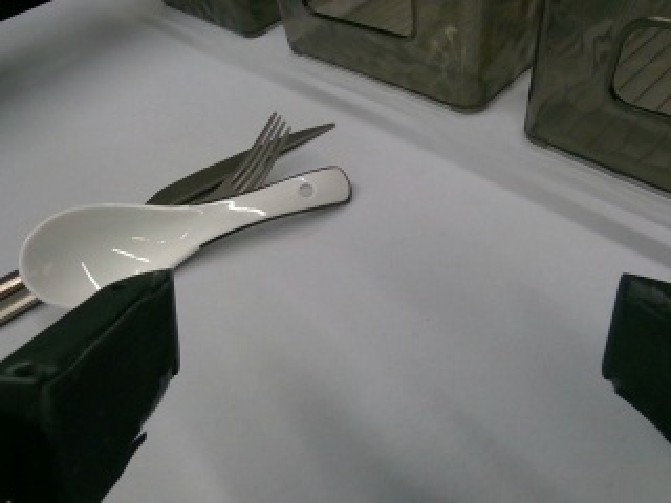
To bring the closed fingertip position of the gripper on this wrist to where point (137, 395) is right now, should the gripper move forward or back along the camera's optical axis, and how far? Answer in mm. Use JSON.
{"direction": "back", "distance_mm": 40}

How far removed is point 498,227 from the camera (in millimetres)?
177

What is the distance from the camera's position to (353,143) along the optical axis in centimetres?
22.9

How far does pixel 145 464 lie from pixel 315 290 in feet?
0.265

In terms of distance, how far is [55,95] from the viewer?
0.335 metres

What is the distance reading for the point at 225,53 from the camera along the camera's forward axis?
0.324 metres

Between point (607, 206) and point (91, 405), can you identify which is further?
point (607, 206)

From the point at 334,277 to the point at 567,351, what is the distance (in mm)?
84

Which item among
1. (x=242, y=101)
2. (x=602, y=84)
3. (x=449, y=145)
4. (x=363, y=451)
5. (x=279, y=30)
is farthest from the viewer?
(x=279, y=30)

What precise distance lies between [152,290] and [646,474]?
0.129 meters

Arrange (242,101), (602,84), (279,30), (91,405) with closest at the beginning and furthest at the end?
(91,405) < (602,84) < (242,101) < (279,30)

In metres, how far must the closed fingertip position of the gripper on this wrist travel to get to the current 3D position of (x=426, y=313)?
0.054

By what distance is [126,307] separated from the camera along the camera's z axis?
0.071 meters

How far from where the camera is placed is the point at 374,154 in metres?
0.220

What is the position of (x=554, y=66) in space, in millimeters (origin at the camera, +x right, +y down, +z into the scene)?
(87, -74, 178)

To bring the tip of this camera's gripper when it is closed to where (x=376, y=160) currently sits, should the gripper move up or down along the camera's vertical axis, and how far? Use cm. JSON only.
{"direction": "up", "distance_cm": 5.0}

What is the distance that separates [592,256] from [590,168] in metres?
0.048

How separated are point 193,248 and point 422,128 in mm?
123

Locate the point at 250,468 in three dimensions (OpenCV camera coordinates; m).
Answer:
(-0.026, 0.066, 0.138)

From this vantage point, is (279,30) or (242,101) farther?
(279,30)

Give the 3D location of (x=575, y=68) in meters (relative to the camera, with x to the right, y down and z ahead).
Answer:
(0.093, -0.071, 0.173)

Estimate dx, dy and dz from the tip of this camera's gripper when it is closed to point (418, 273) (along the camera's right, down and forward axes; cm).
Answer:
(2.0, 0.2, 5.9)

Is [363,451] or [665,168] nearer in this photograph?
[363,451]

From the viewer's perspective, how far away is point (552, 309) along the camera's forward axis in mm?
151

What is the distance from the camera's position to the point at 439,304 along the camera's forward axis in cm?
16.1

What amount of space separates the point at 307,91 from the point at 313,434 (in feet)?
0.651

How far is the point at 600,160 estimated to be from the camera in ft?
0.613
